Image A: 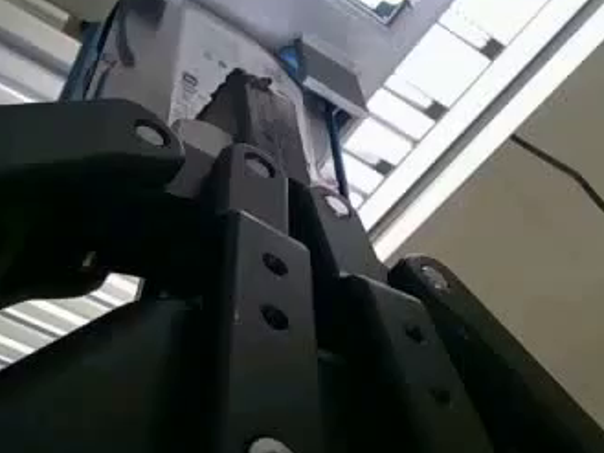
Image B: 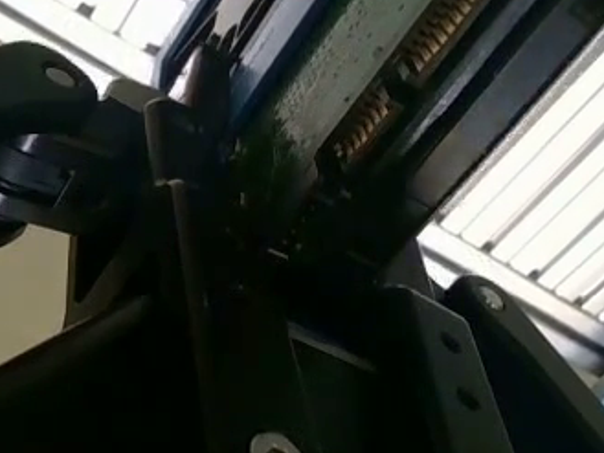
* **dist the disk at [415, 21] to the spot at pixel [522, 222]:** 37.8cm
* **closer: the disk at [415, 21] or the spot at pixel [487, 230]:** the disk at [415, 21]
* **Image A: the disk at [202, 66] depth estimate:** 26.5cm
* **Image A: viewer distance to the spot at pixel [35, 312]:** 43.0cm
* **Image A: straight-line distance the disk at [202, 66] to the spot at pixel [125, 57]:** 3.5cm
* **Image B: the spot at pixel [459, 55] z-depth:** 9.7cm
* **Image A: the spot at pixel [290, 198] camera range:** 13.0cm
